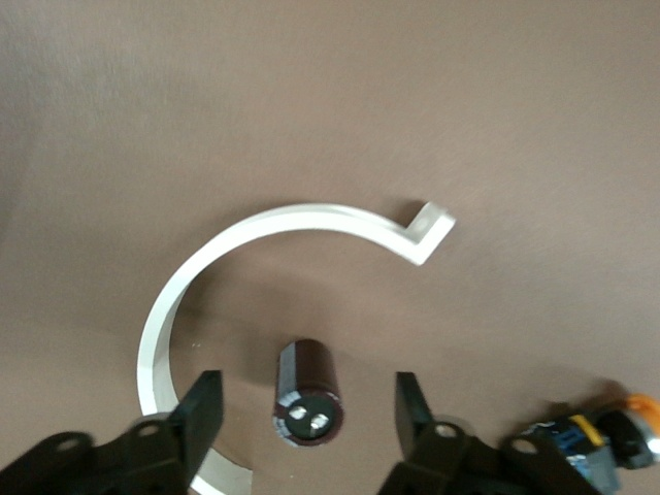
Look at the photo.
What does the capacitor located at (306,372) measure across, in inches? roughly 1.0 in
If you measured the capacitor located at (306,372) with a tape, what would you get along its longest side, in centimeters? roughly 5.1 cm
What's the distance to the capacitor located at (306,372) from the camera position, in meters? roughly 0.175 m
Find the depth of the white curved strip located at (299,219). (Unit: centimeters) roughly 17.1 cm
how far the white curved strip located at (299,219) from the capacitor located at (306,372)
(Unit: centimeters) roughly 6.7 cm
